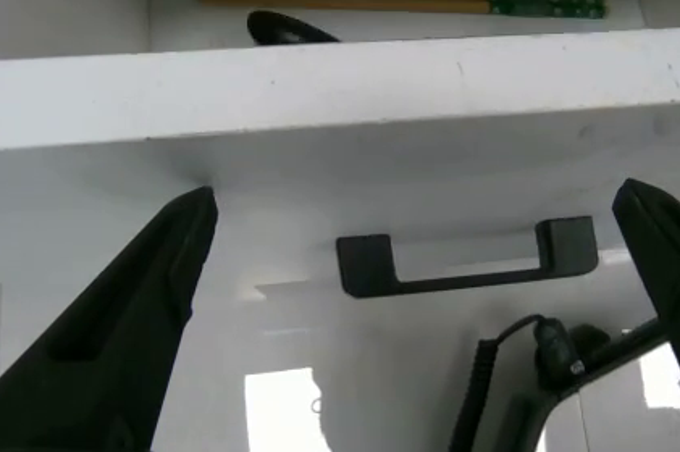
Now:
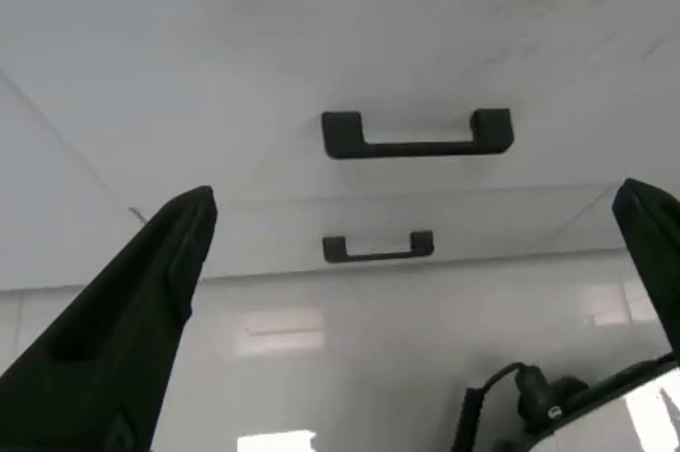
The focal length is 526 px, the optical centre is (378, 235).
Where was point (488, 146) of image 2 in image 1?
moved
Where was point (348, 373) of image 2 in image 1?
[356, 319]
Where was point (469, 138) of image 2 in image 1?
moved
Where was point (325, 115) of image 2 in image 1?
moved
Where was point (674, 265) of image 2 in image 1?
on the gripper
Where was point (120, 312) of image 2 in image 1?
on the gripper
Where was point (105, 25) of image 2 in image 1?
out of view
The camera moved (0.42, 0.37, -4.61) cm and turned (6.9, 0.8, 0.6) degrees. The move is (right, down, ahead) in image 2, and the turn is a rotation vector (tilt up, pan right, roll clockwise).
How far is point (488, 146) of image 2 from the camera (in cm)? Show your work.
Same point in image 1: it moved, so can't triangulate
Depth by eye ≈ 27.7 cm
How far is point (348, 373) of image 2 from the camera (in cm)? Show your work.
Same point in image 1: (356, 319)
Lens distortion: small
With the camera's turn undone = (356, 319) rotated by (-6.9, -0.8, -0.6) degrees = (349, 386)
Parallax in y = 386 - 373 = 13 px
Pixels from centre = 386 - 235 = 151 px
Depth = (focal length × move down - pixels from centre × move ahead) / parallax = (526 × 0.37 - 151 × (-4.61)) / 13 = (194.62 - (-696.11)) / 13 = 890.73 / 13 = 68.5 cm
